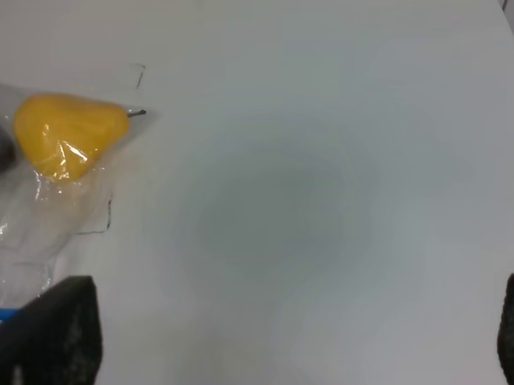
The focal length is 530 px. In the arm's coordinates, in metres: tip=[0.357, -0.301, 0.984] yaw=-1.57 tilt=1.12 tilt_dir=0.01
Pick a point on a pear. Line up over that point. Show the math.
Pear: pixel (66, 133)
Going straight down, the gripper lands: below the image
Error right in the image ≈ -0.205 m
Error up in the image ≈ 0.297 m
Image right, in the arm's axes = (cos(yaw), sin(yaw)) = (cos(-1.57), sin(-1.57)) = (0.001, -1.000)
Image up, in the arm's axes = (-sin(yaw), cos(yaw)) = (1.000, 0.001)
Move = error right × image right + error up × image up = -0.205 × (0.001, -1.000) + 0.297 × (1.000, 0.001) = (0.297, 0.205) m
New position = tip + move = (0.357, -0.301) + (0.297, 0.205) = (0.654, -0.096) m
Length of the move = √(0.297² + 0.205²) = 0.361 m
Lined up to begin with (within 0.02 m)? 0.361 ≥ 0.02, so no
